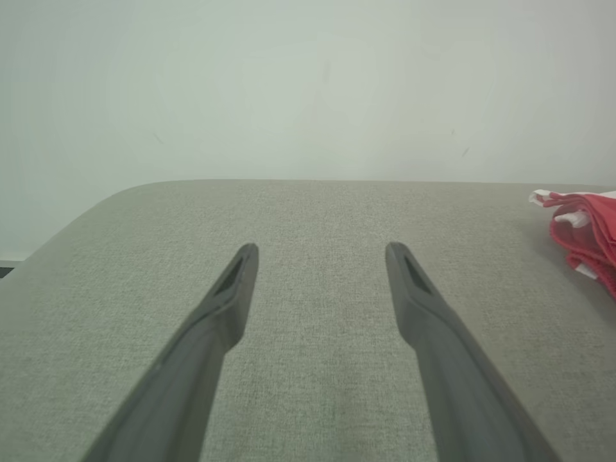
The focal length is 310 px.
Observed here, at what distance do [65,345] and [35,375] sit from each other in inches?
0.96

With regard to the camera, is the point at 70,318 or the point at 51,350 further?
the point at 70,318

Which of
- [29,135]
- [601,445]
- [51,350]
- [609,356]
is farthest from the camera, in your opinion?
[29,135]

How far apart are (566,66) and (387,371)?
618mm

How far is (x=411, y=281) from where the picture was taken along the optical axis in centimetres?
9.1

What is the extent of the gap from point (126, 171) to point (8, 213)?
0.33 m

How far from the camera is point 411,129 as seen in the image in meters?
0.57

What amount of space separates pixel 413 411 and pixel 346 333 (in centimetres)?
6.3

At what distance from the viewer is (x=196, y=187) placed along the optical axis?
0.44 metres

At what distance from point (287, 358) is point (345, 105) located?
47.3cm

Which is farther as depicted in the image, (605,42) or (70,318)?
(605,42)

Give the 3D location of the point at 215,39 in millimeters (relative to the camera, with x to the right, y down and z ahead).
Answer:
(-148, -310, 513)

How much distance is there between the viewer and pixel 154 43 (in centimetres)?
51.9

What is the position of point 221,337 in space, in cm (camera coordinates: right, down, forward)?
(-2.2, 2.7, 7.9)

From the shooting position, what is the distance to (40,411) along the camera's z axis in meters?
0.18

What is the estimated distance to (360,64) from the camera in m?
0.52

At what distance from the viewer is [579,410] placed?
0.16 meters

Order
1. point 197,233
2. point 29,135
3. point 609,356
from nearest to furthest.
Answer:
point 609,356 < point 197,233 < point 29,135

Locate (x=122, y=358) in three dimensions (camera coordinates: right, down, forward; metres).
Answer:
(-0.122, 0.084, 0.203)

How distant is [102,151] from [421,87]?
23.73 inches

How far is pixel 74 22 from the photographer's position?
1.669 ft

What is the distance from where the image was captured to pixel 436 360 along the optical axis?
0.233 feet

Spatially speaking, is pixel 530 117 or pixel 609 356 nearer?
pixel 609 356
